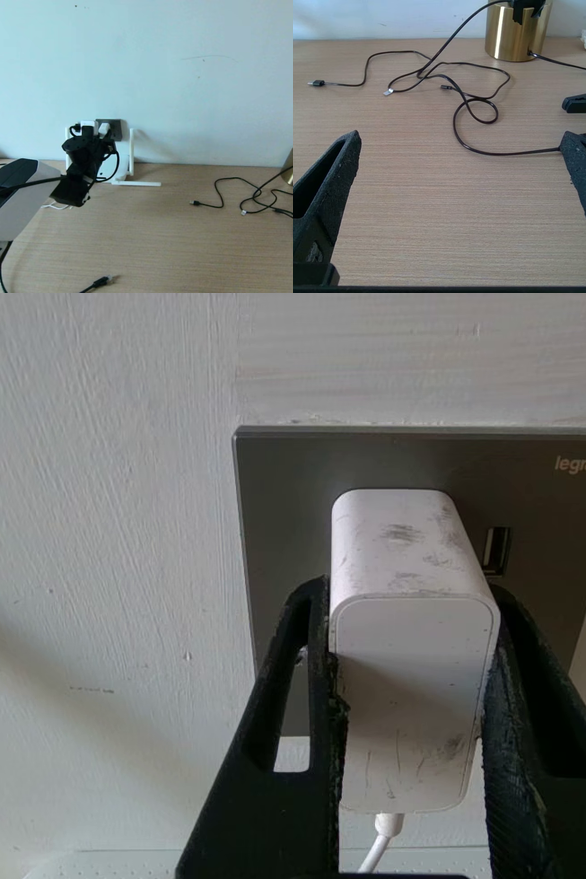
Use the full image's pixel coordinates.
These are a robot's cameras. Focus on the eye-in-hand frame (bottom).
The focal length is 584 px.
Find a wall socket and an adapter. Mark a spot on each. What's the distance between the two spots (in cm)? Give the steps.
Wall socket: at (557, 509), depth ≈ 13.8 cm
Adapter: at (408, 652), depth ≈ 10.4 cm
Difference in the image plane ≈ 5.0 cm
Depth difference = 13.8 - 10.4 = 3.4 cm
Distance = √(difference in the image plane² + depth difference²) = √(5.0² + 3.4²) = 6.0 cm
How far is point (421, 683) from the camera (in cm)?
10.8
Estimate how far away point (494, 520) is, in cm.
13.8
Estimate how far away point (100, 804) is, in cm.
19.8
